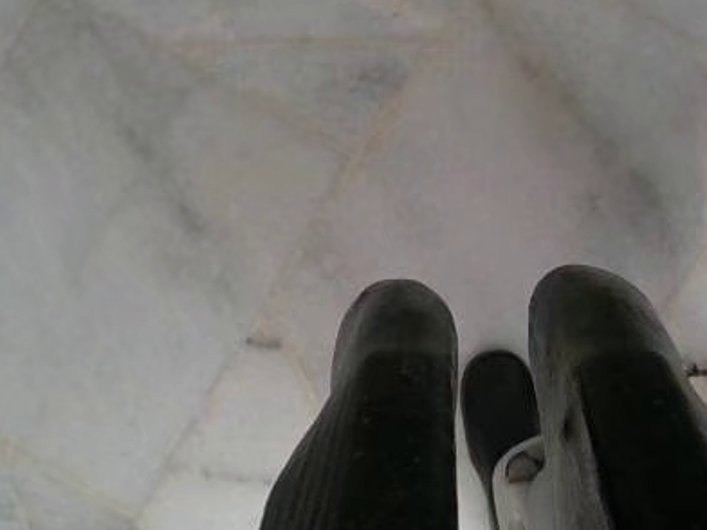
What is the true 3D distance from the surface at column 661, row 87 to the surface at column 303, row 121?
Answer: The vector from the surface at column 661, row 87 to the surface at column 303, row 121 has a length of 32.2 centimetres.
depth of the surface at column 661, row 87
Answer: The camera sees the surface at column 661, row 87 at a depth of 63.8 centimetres.
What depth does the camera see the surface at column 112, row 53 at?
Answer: The surface at column 112, row 53 appears at a camera distance of 69.9 centimetres.
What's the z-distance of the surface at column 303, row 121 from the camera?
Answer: From the lens, the surface at column 303, row 121 is about 67.5 centimetres away.
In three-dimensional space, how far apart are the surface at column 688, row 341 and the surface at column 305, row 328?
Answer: In the real scene, the surface at column 688, row 341 and the surface at column 305, row 328 are separated by 34.3 centimetres, point to point.
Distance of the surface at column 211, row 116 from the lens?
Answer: The depth of the surface at column 211, row 116 is 68.7 centimetres.
